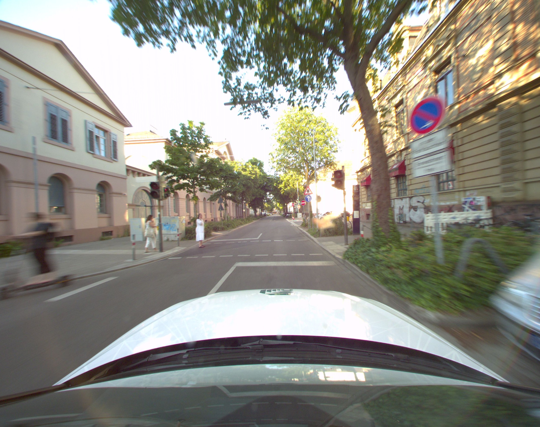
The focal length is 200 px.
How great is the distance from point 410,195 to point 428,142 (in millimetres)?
11110

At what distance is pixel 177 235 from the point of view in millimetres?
12572

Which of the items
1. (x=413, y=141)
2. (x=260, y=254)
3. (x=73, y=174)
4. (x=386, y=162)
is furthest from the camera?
(x=73, y=174)

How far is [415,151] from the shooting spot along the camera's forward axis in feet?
11.6

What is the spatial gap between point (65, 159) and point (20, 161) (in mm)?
2036

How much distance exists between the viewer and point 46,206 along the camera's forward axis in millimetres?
10109

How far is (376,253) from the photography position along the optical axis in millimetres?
4429

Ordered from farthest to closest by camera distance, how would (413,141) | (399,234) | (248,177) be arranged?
(248,177) > (399,234) > (413,141)

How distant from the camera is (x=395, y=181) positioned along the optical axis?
1425 centimetres

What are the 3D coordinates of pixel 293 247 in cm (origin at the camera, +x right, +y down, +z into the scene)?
(88, 155, 907)

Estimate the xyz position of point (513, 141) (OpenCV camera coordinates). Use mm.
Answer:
(8368, -2419, 7040)

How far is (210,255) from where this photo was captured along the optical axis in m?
7.84

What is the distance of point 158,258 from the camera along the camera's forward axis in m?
7.83

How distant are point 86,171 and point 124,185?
309 cm

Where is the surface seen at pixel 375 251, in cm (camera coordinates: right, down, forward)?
(238, 91, 471)

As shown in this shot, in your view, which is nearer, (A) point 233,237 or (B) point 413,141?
(B) point 413,141

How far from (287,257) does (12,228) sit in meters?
12.2

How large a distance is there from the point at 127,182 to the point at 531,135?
22.5m

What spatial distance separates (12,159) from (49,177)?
5.01 ft

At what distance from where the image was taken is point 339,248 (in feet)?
26.7

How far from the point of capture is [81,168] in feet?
39.3

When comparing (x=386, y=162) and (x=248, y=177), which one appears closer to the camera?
(x=386, y=162)

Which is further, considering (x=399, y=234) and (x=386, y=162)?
(x=399, y=234)
